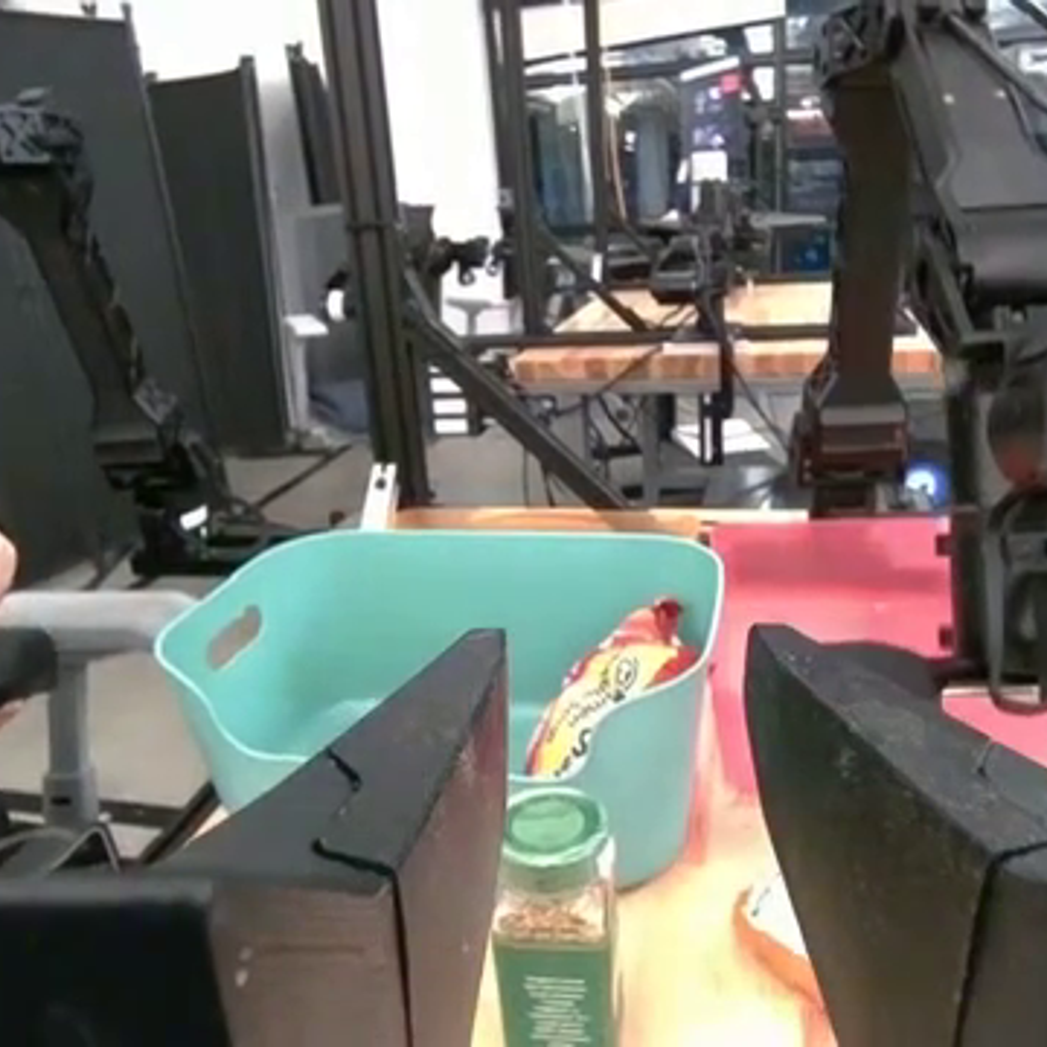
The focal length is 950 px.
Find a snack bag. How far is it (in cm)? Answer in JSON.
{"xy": [641, 655], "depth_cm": 46.6}
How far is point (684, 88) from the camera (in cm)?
344.9
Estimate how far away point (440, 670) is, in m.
0.10
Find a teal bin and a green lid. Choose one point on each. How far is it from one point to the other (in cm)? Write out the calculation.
Teal bin: at (344, 609), depth ~ 60.2 cm
Green lid: at (556, 839), depth ~ 33.2 cm
Offset in the image plane ~ 14.5 cm
Depth offset = 60.2 - 33.2 = 27.0 cm
Distance = sqrt(offset in the image plane**2 + depth offset**2) = sqrt(14.5**2 + 27.0**2) = 30.6 cm
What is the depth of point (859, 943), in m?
0.09
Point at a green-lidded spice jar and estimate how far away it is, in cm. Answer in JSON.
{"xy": [556, 900], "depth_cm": 32.3}
